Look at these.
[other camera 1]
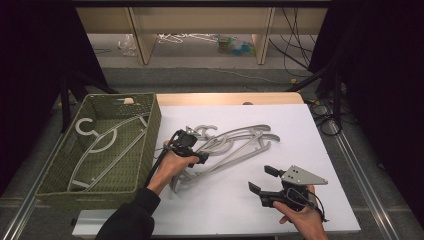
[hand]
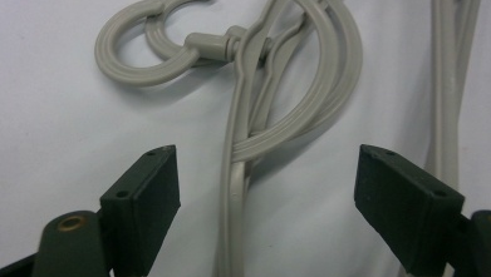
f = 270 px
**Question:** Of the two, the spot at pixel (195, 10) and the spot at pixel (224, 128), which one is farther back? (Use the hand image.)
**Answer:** The spot at pixel (195, 10)

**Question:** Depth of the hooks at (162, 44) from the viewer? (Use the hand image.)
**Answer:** Approximately 168 millimeters

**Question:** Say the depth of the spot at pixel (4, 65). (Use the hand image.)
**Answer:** Approximately 158 millimeters

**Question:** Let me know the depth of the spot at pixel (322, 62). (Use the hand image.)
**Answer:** Approximately 144 millimeters

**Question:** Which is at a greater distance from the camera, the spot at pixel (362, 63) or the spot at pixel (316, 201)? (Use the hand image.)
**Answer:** The spot at pixel (362, 63)

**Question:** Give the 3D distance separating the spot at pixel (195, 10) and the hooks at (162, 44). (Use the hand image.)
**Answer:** Approximately 36 millimeters

